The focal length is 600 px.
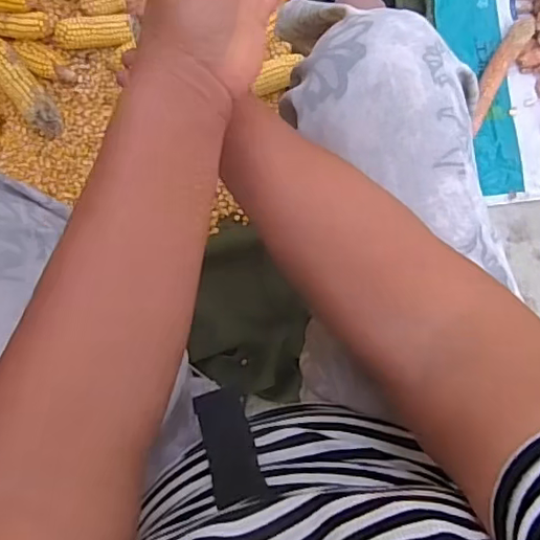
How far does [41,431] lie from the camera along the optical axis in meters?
0.277

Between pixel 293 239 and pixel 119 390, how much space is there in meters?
0.131

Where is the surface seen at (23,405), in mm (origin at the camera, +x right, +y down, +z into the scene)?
(-110, 58, 279)

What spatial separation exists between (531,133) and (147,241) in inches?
29.27

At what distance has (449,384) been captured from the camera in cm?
30.1

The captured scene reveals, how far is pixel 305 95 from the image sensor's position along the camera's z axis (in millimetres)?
390

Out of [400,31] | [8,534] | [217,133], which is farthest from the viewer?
[400,31]

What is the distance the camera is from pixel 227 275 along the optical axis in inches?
34.33

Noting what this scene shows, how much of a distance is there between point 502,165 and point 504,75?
13.1cm

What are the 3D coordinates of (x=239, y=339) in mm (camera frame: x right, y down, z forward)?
(-45, 91, 882)

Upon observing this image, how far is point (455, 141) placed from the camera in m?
0.365

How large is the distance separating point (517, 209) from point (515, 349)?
2.099ft

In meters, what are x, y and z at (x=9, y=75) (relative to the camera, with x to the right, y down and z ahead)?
(-0.356, -0.269, 0.778)

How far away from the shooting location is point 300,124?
401mm

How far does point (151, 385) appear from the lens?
30.2 cm

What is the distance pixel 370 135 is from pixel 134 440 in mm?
219

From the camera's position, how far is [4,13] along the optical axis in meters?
0.759

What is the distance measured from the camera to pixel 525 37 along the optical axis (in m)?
0.831

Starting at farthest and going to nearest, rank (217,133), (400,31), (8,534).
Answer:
1. (400,31)
2. (217,133)
3. (8,534)

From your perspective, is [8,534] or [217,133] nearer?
[8,534]

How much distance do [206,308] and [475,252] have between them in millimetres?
529
